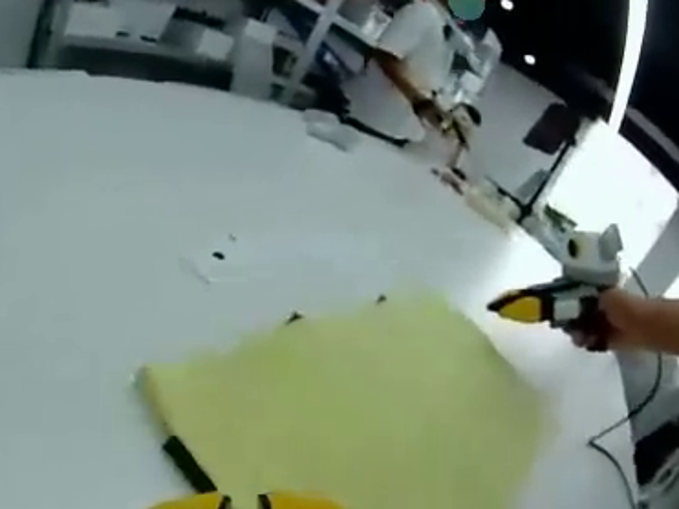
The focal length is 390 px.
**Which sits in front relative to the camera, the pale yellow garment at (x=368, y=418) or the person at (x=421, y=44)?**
The pale yellow garment

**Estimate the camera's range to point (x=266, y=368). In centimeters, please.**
22.2 cm

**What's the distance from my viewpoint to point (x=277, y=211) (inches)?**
16.8 in

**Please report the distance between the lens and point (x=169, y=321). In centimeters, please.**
21.7 cm

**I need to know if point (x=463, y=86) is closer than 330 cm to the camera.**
No

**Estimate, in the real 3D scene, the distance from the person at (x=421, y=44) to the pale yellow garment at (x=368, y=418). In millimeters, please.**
1575 mm

